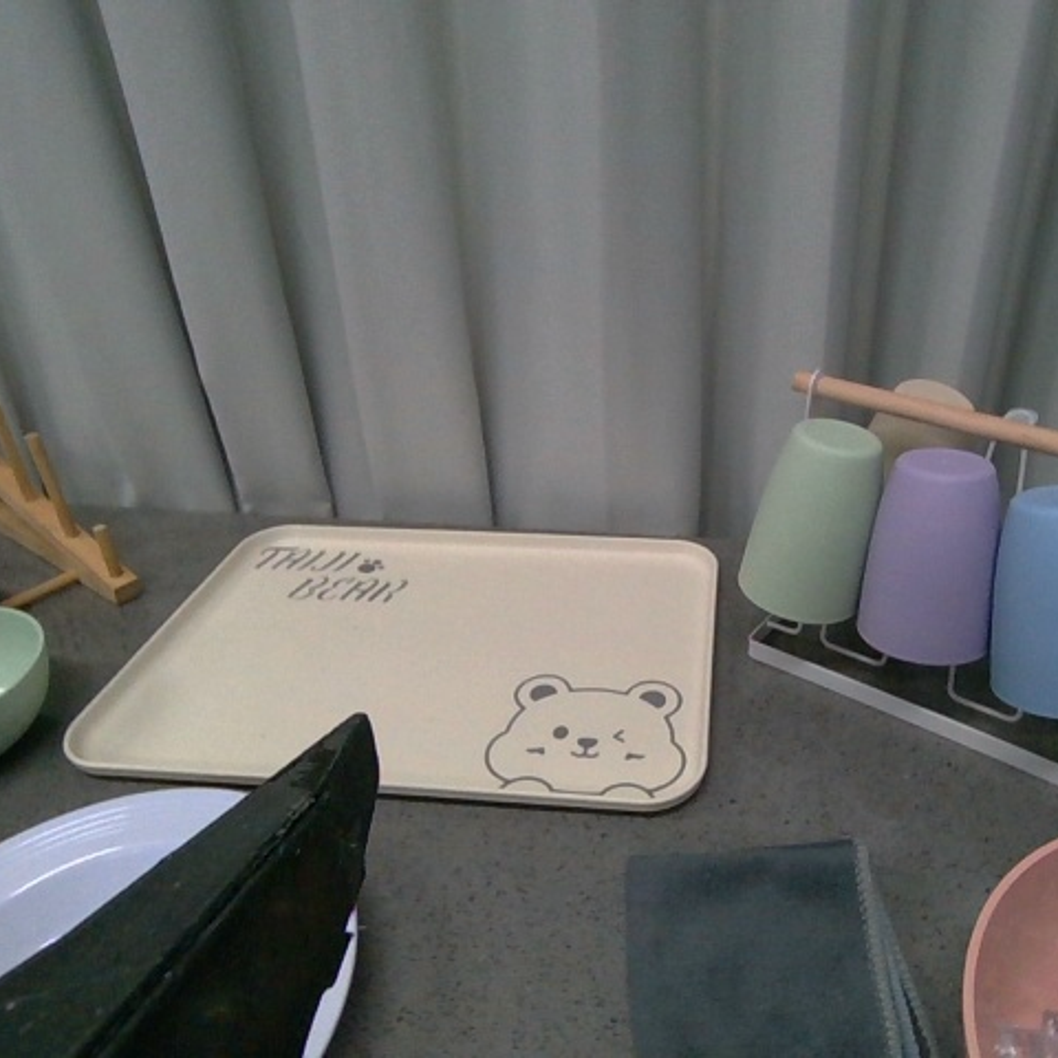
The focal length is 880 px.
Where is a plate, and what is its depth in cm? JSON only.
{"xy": [38, 882], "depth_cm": 40.7}
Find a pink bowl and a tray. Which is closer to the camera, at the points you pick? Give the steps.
Pink bowl: pixel (1048, 904), depth ≈ 33.8 cm
Tray: pixel (523, 666), depth ≈ 58.0 cm
Compare the depths: 33.8 < 58.0
Closer to the camera: pink bowl
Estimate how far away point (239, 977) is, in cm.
7.3
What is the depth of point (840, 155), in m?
0.577
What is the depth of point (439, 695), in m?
0.555
